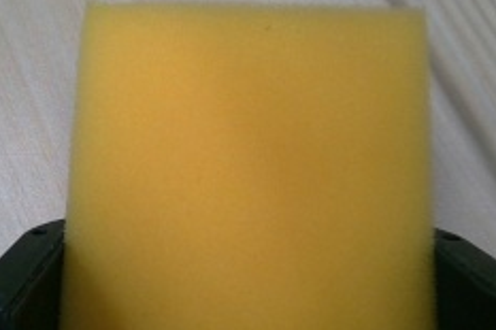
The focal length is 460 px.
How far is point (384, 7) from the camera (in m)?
0.142
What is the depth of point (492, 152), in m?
0.132
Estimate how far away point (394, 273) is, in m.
0.083
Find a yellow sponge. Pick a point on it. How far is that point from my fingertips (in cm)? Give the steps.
Where the fingertips would meet: at (227, 239), depth ≈ 11.2 cm
Yellow sponge: at (250, 222), depth ≈ 8.3 cm
Forward = object depth - fingertip depth = 8.3 - 11.2 = -2.9 cm
Right of the fingertips ≈ 0.2 cm
Down from the fingertips ≈ -0.5 cm
Total distance = √(forward² + right² + down²) = √((-2.9)² + 0.2² + (-0.5)²) = 2.9 cm
